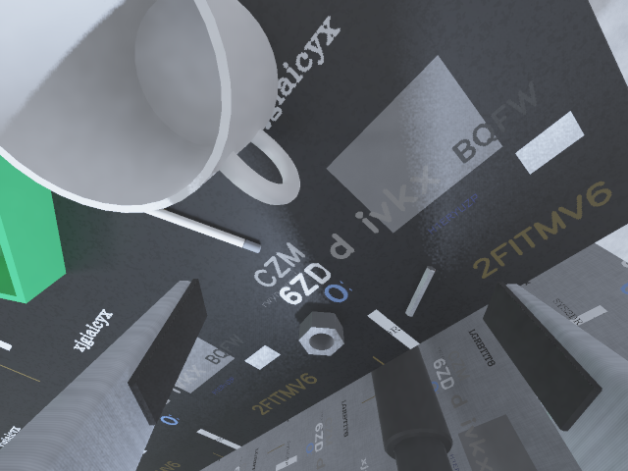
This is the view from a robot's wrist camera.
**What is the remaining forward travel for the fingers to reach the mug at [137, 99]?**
0.121m

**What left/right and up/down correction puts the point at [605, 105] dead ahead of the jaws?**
0.178m right, then 0.049m up

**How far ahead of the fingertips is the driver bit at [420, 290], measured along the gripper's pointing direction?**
0.127m

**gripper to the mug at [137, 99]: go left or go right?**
Left

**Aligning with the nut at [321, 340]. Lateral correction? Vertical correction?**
0.004m left, then 0.170m down

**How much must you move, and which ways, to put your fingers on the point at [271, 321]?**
0.056m left, then 0.153m down, then 0.136m forward

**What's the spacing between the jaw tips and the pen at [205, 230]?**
0.168m

